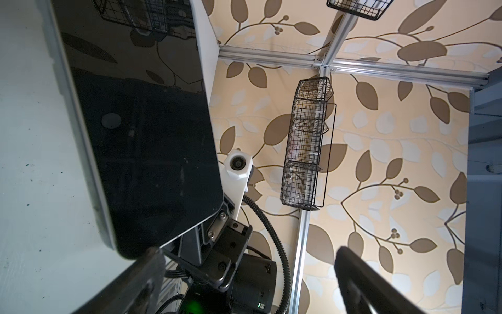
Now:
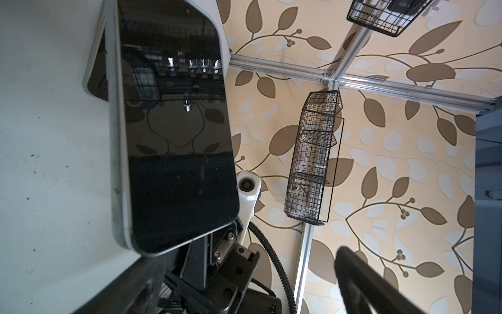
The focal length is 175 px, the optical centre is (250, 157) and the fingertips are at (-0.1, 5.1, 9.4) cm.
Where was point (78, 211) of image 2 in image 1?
[78, 212]
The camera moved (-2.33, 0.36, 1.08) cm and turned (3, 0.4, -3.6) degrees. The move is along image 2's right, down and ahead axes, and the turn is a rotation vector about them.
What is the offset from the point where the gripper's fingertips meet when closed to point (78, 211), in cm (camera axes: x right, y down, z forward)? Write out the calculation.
Same point in image 1: (78, 212)
Lens distortion: small
Without the rotation = (78, 212) rotated by (-3, -0.4, 3.6) degrees = (69, 211)
Parallax in x = 69 - 78 = -9 px, too small to triangulate
Depth by eye ~ 22.9 cm
Right of the camera ~ -22.6 cm
Down from the camera ~ 6.6 cm
From the fingertips = (right, down, depth) - fingertips = (-22.6, 6.6, 22.9) - (-0.1, 5.1, 9.4) = (-22.5, 1.5, 13.5) cm
Between the fingers? no
